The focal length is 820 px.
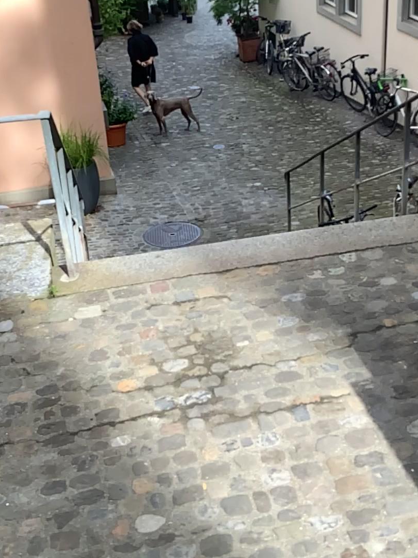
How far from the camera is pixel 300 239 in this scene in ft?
14.6

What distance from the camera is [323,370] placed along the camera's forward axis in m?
3.44

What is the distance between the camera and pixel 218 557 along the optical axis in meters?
2.66

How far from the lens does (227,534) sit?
2.74m

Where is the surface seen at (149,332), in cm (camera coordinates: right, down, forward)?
(-27, 24, 378)

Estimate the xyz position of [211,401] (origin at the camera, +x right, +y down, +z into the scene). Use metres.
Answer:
(0.01, 0.49, 3.32)

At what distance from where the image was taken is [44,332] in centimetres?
384

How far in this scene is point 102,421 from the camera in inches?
129

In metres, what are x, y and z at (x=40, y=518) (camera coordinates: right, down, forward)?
(-0.57, 0.80, 2.85)

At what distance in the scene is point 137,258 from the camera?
4.38m

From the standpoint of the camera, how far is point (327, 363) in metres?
3.49

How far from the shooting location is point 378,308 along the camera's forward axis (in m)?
3.83
